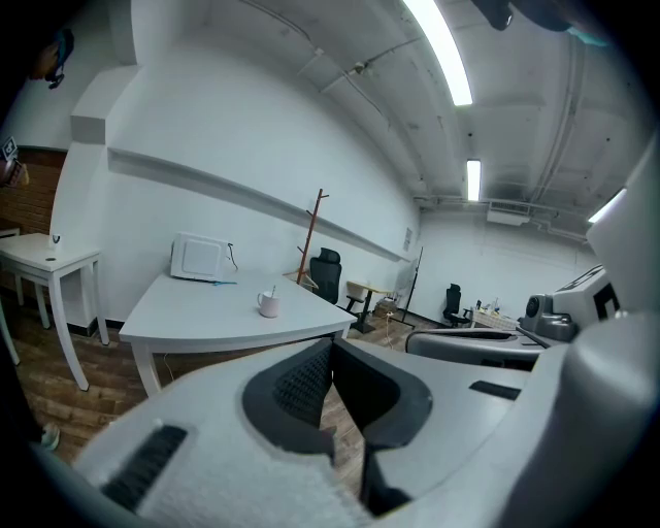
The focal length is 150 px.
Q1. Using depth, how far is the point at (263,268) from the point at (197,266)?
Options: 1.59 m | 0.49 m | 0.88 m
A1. 0.88 m

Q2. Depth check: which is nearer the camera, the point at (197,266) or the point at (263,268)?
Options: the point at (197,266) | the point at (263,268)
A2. the point at (197,266)

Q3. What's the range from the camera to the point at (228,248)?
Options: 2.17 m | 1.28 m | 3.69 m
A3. 1.28 m

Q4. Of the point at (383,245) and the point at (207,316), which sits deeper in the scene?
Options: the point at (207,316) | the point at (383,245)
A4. the point at (383,245)

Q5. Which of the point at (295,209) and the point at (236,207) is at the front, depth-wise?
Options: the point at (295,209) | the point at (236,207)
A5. the point at (236,207)

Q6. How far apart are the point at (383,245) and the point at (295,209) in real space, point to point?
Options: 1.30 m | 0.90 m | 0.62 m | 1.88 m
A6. 1.88 m

